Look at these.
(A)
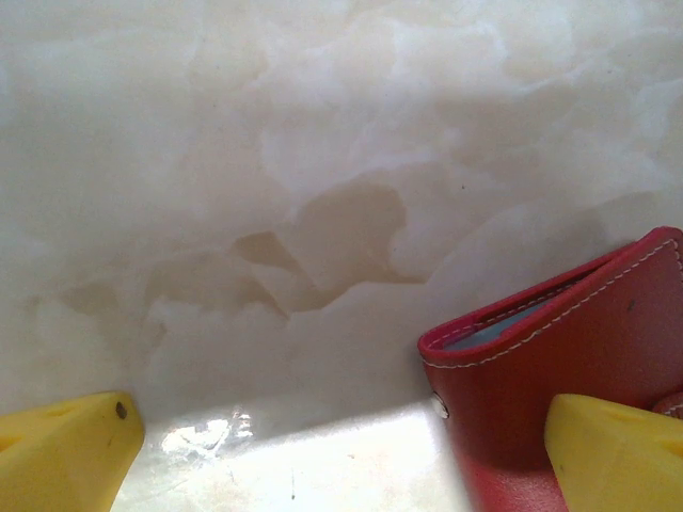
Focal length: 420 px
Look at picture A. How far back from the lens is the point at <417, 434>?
0.110 m
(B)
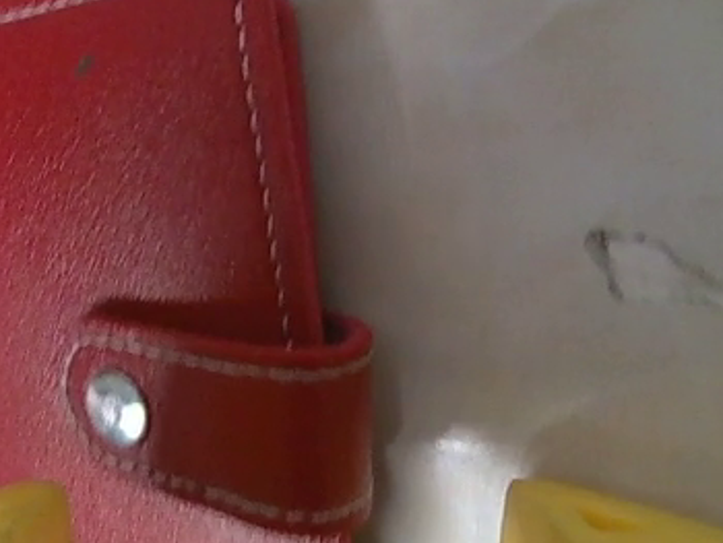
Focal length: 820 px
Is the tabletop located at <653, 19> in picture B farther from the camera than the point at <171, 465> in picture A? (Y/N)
N
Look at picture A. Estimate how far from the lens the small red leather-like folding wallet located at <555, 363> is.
0.093 m
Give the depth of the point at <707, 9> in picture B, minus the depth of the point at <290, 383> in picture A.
-0.026 m
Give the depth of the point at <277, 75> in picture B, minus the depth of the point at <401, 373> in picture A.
-0.023 m
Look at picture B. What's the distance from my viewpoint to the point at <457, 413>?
0.100 m
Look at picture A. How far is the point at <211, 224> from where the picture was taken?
0.090 m
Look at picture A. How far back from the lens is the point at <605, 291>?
0.096 m
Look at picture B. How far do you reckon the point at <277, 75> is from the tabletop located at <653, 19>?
0.036 m
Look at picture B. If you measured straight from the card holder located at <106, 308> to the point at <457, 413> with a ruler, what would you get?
0.045 m
